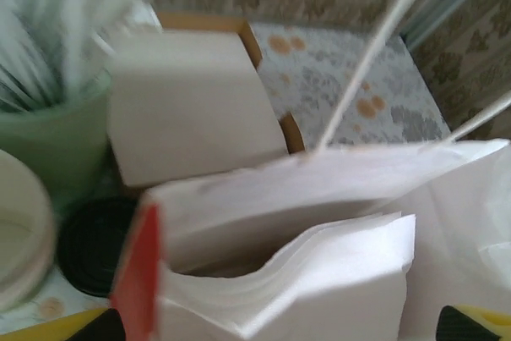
How far is the round black lid at column 91, row 244 in front of your fingers, counting only the gripper's forward direction? Round it. Tell me briefly. Answer: Approx. 18 centimetres.
I'm aiming for the round black lid at column 91, row 244: left or right from here? Tell me briefly. Answer: Left!
